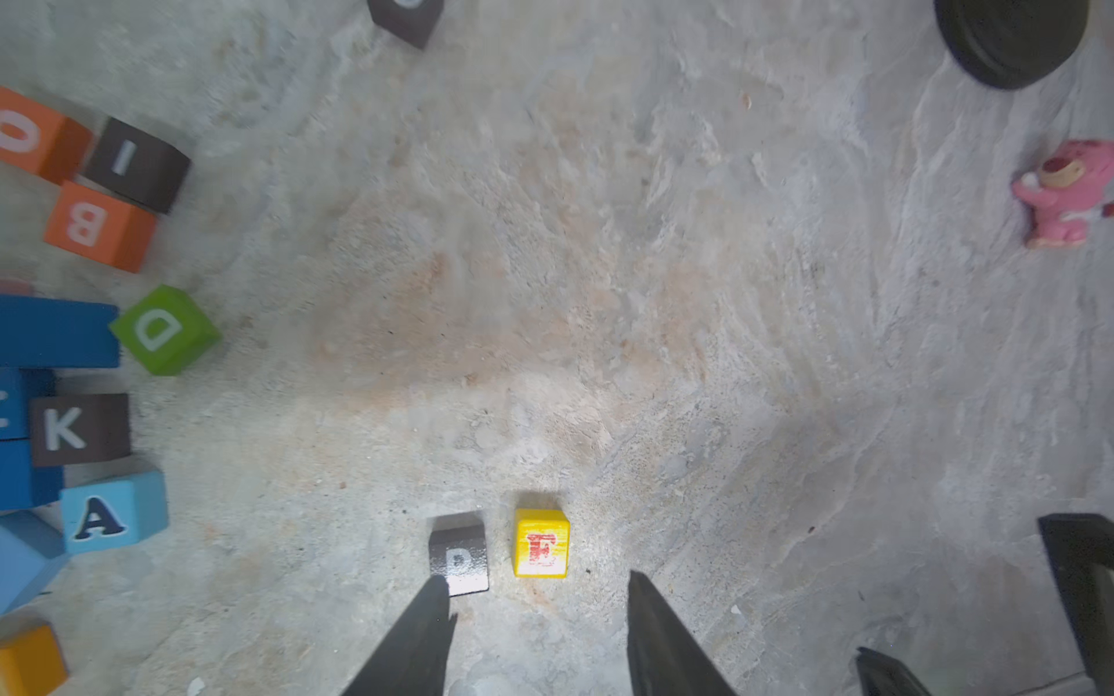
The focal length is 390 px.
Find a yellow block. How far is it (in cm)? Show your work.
Position in the image: (539, 525)
Edges: (515, 542), (569, 544)
Span in the image = √((569 − 515)² + (544 − 542)²) = 54 px
Real span ≈ 2.8 cm
Distance = focal length × real span ÷ span in the image = 390 × 2.8 ÷ 54 = 20.2 cm
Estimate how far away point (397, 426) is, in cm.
21.3
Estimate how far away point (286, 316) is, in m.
0.204
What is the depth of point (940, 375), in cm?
26.8
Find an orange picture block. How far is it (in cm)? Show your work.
Position in the image: (94, 225)
Edges: (88, 258), (111, 197)
Span in the image = √((111 − 88)² + (258 − 197)²) = 65 px
Real span ≈ 2.8 cm
Distance = focal length × real span ÷ span in the image = 390 × 2.8 ÷ 65 = 16.8 cm
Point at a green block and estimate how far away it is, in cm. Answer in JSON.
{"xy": [164, 329], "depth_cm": 18.3}
